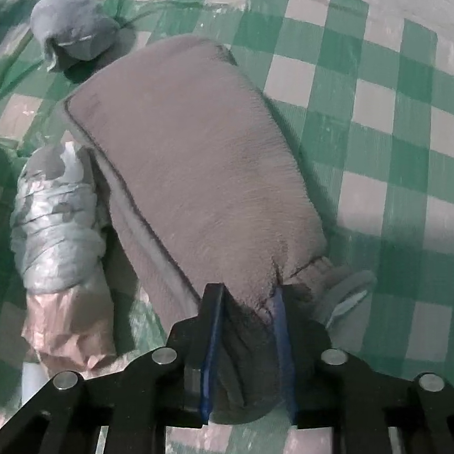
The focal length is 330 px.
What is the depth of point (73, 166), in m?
0.138
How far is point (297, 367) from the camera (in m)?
0.074
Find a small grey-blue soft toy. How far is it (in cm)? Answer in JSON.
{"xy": [70, 24], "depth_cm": 15.4}
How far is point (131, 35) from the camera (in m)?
0.200
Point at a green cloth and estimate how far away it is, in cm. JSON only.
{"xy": [449, 181], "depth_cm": 18.9}
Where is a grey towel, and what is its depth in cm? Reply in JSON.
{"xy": [207, 199], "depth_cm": 13.2}
